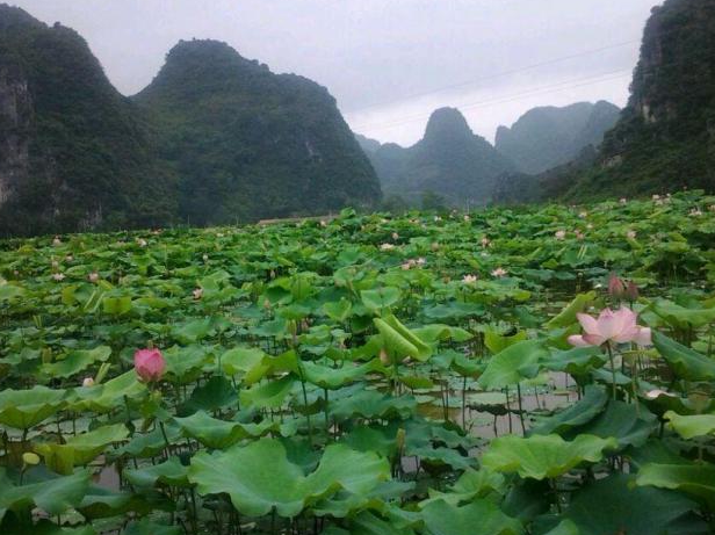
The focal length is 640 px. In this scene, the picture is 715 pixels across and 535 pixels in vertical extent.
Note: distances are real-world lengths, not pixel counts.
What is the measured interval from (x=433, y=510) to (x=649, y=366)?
1953 mm

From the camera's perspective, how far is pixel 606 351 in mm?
1639

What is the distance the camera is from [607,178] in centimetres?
2882

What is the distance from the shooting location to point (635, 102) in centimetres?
3671

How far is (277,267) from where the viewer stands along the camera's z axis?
19.6 feet

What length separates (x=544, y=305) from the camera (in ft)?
14.1

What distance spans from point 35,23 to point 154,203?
18.8m

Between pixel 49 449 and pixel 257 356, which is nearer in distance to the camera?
pixel 49 449

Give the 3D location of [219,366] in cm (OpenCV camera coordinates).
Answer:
(-47, 34, 219)

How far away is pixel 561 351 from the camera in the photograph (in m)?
1.83

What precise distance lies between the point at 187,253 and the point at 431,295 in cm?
375

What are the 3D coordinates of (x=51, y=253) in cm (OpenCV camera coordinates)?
(-402, -18, 833)

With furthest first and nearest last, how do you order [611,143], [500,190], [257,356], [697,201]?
1. [500,190]
2. [611,143]
3. [697,201]
4. [257,356]

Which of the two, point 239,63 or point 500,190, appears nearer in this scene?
point 500,190

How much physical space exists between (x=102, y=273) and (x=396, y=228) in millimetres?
4486

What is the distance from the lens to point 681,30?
34128 millimetres

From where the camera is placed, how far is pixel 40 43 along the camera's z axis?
1547 inches

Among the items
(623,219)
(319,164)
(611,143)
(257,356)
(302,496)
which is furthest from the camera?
(319,164)

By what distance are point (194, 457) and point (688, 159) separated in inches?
1157

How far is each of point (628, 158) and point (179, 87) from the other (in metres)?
38.0

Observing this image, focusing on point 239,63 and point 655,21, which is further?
point 239,63

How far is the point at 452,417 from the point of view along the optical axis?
93.4 inches

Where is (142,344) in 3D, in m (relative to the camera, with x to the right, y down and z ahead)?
(-1.15, 0.41, 3.39)
